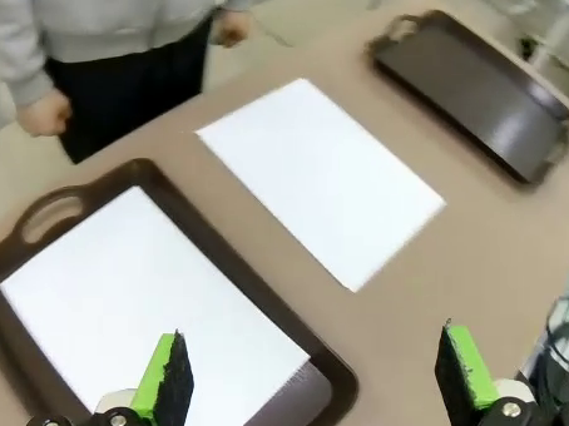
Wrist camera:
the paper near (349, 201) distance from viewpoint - 60.5 centimetres.
